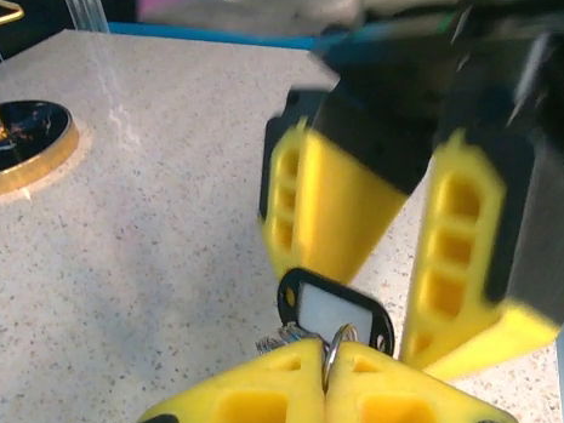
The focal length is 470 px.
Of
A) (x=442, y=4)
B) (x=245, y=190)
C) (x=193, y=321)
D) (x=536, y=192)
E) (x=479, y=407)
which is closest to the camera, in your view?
(x=479, y=407)

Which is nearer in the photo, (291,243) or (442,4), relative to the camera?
(442,4)

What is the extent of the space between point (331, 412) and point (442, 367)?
57 millimetres

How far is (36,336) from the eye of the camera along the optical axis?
1.045ft

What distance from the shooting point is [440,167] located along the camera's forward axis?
0.358ft

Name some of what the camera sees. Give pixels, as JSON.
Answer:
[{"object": "keyring", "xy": [334, 350]}, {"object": "pale window", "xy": [339, 309]}]

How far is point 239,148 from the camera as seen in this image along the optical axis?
46.8 centimetres

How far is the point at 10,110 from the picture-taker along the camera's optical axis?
0.521 m

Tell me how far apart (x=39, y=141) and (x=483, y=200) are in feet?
1.526

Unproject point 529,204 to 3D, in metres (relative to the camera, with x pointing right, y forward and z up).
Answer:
(0.050, 0.092, 0.001)

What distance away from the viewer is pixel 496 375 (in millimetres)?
265

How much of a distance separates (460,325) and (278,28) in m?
0.080

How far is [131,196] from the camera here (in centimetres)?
42.4

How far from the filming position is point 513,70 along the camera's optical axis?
98mm

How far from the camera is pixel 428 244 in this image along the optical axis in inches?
4.41

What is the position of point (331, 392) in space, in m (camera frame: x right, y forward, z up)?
(0.008, 0.072, -0.027)

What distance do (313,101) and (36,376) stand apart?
25.2 cm

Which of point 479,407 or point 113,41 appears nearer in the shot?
point 479,407
